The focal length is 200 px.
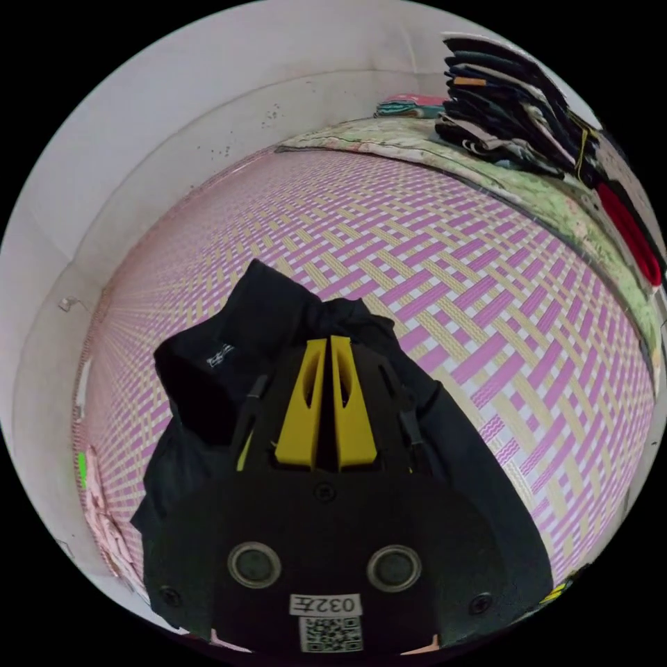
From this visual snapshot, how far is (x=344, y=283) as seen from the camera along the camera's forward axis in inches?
7.73

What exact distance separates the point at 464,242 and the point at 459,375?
162 mm

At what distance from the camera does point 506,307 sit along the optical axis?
138 mm

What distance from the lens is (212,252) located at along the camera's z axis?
1.113ft

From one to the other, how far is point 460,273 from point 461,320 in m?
0.06

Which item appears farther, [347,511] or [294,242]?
[294,242]

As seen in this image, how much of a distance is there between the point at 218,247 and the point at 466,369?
1.509 ft

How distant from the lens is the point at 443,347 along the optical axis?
14.1 centimetres

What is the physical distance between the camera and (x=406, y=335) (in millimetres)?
154

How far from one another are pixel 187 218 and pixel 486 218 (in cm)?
101.8

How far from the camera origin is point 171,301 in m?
0.31

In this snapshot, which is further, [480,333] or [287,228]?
[287,228]

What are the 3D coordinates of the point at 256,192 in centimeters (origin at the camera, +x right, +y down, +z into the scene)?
(-23.1, -43.3, 44.9)

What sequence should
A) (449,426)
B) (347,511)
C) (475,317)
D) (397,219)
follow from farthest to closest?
(397,219)
(475,317)
(449,426)
(347,511)

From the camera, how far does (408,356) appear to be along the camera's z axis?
0.15 metres

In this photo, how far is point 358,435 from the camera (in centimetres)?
6.7

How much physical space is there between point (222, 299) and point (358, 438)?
0.883ft

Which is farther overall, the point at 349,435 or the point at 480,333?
the point at 480,333

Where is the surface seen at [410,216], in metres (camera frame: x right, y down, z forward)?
(0.103, -0.170, 0.225)

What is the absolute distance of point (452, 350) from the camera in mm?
137

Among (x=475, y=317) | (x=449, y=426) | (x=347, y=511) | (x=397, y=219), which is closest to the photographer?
(x=347, y=511)

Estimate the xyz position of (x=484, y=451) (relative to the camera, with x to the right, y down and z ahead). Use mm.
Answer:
(94, 70, 90)

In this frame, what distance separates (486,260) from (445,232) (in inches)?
2.46
